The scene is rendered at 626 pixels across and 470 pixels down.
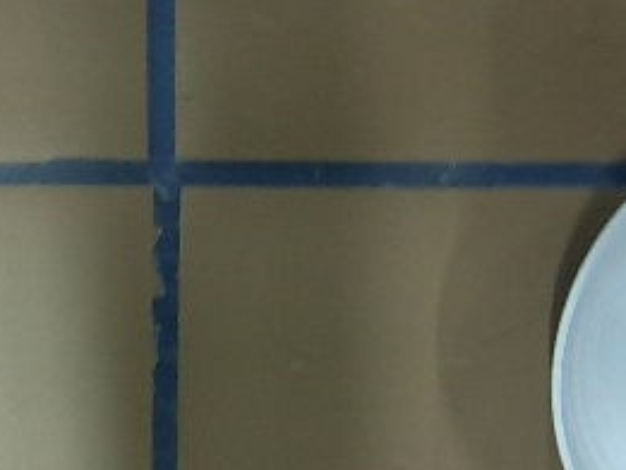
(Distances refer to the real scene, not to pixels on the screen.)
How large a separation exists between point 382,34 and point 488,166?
7.1cm

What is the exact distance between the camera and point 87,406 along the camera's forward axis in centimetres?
46.3

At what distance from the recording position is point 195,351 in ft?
1.531

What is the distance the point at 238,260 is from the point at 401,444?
110 millimetres

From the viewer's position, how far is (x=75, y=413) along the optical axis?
1.518 feet

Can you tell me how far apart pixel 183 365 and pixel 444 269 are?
0.118 meters

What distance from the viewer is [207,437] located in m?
0.475

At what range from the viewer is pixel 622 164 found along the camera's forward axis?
478 millimetres

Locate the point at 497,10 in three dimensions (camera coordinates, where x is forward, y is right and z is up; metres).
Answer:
(0.460, 0.074, 0.091)

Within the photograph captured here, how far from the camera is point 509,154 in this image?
47.1 cm

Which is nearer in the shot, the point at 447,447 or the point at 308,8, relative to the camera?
the point at 308,8

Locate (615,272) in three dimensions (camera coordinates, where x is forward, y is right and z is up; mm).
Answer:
(473, 123, -15)

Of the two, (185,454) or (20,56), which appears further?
(185,454)

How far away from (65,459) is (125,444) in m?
0.026

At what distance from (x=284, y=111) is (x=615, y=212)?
14.6 centimetres

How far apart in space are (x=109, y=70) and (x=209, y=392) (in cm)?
14.2

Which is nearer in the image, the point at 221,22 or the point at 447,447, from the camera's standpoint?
the point at 221,22

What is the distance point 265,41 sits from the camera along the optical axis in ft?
1.470

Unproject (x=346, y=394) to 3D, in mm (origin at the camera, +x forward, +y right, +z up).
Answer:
(481, 14, -68)

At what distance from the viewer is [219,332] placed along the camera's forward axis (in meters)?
0.467

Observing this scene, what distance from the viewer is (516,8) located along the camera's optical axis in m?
0.461
